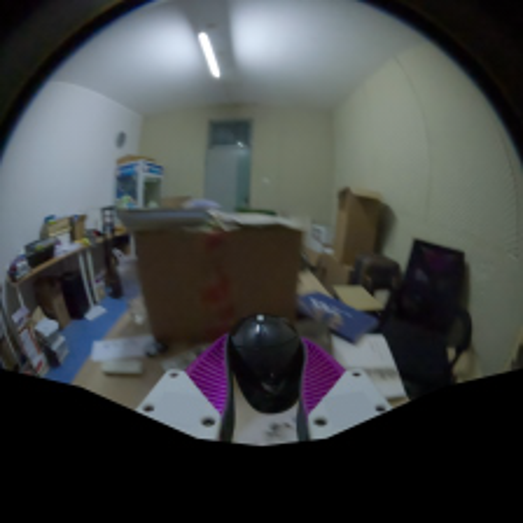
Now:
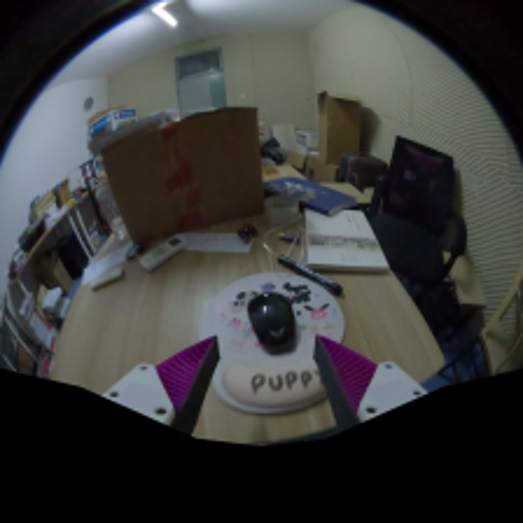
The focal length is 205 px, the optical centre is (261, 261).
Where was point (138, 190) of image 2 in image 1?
[169, 291]
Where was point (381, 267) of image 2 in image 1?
[399, 395]
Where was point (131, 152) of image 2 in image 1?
[168, 249]
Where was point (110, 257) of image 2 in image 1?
[126, 343]
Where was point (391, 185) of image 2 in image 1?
[404, 291]
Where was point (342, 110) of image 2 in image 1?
[361, 208]
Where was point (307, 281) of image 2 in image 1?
hidden
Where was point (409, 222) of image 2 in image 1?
[418, 325]
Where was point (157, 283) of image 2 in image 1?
hidden
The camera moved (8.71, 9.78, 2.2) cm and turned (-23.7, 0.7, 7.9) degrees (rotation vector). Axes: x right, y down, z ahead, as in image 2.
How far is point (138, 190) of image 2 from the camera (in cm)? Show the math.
Same point in image 1: (169, 291)
Lens distortion: too large to triangulate
Estimated depth ≈ 44.3 cm
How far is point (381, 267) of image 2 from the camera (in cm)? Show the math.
Same point in image 1: (399, 395)
Lens distortion: too large to triangulate
Estimated depth ≈ 36.7 cm
